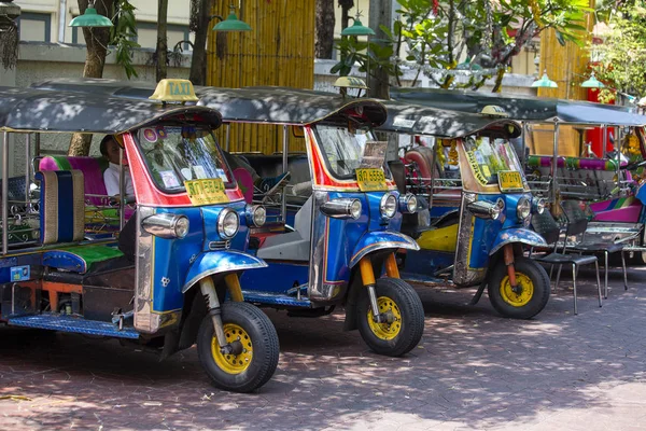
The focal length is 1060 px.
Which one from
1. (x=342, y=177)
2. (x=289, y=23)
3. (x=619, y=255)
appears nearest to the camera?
(x=342, y=177)

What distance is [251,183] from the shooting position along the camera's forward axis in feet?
30.0

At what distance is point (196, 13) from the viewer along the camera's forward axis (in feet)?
45.9

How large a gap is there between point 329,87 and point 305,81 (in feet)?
3.03

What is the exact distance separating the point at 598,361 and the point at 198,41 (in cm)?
640

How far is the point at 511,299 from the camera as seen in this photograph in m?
9.84

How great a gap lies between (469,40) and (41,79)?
629 centimetres

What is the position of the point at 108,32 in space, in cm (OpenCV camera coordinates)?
(-244, -207, 1198)

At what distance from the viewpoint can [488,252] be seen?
31.4 ft

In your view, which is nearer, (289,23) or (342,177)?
(342,177)

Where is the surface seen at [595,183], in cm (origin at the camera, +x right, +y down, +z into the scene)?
(350, -41, 1353)

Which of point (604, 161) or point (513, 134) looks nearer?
point (513, 134)

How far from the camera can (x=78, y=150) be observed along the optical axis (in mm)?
11297

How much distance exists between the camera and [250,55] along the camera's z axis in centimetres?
1501

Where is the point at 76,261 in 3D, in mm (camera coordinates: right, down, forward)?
(-1711, 318, 7344)

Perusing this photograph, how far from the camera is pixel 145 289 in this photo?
6676 mm

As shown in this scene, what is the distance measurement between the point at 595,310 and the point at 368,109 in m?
3.52

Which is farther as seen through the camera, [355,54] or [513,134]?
[355,54]

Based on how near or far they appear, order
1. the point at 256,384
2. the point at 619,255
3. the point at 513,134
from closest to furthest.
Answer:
the point at 256,384 < the point at 513,134 < the point at 619,255

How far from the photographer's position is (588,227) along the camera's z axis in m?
12.7

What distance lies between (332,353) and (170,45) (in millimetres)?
14342

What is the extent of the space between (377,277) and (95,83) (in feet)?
11.8

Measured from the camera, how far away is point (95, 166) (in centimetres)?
920
